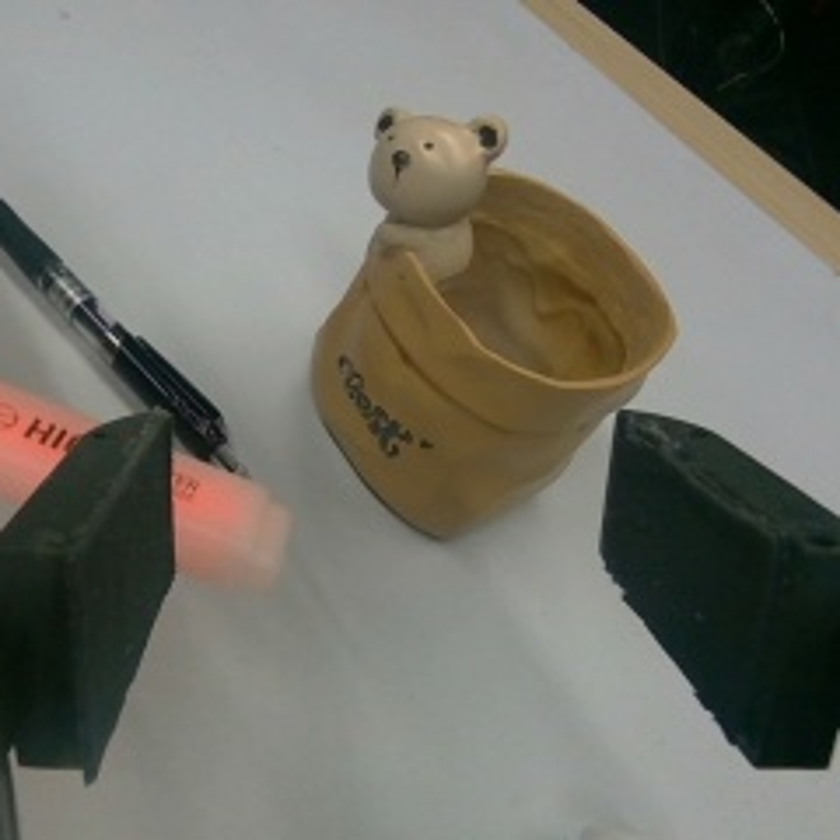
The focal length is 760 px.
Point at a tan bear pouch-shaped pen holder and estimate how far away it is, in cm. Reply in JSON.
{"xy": [491, 393], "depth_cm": 17.3}
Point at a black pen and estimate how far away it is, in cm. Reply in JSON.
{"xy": [110, 341], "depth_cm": 23.2}
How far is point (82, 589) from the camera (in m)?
0.068
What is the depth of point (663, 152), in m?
0.397
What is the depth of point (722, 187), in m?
0.389
